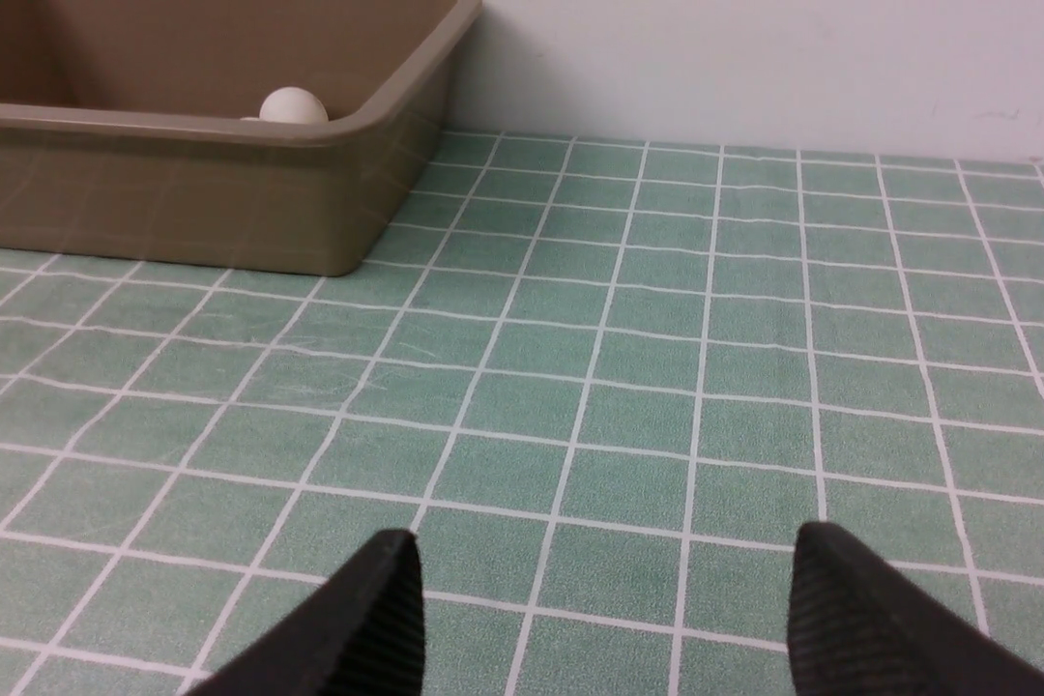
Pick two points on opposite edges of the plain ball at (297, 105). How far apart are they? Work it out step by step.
True size ~ 3.5 cm
Endpoints: (263, 103), (323, 107)
Size in pixels = sqrt((323 - 263)**2 + (107 - 103)**2) = 60 px
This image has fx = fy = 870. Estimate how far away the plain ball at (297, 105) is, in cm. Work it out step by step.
Distance = focal length * true size / size in pixels = 870 * 3.5 / 60 = 50.8 cm
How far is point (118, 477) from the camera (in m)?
0.33
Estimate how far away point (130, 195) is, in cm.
41.4
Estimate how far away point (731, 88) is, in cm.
55.3
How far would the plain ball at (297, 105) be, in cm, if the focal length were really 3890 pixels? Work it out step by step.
Distance = focal length * true size / size in pixels = 3890 * 3.5 / 60 = 226.9 cm
